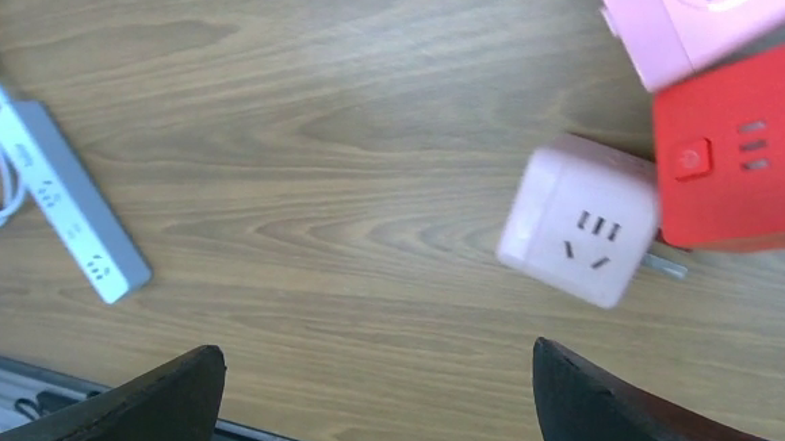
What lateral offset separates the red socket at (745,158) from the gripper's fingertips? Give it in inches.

4.6 inches to the right.

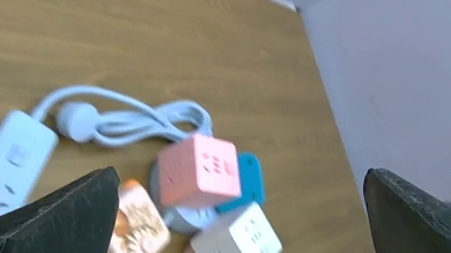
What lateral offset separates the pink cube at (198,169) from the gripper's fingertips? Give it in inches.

2.0 inches to the left.

